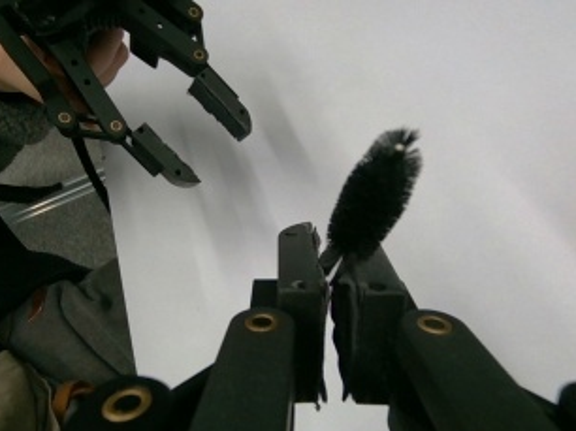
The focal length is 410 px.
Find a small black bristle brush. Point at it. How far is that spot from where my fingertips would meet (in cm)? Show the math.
Where the fingertips would meet: pixel (313, 257), depth ≈ 11.2 cm
Small black bristle brush: pixel (377, 187), depth ≈ 8.1 cm
Ahead = object depth − fingertip depth = 8.1 − 11.2 = -3.1 cm
Right of the fingertips ≈ 1.0 cm
Down from the fingertips ≈ -1.6 cm
Distance = √(ahead² + right² + down²) = √((-3.1)² + 1.0² + (-1.6)²) = 3.6 cm
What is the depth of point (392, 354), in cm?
7.4
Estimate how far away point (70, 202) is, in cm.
129.1
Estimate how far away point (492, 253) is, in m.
0.220
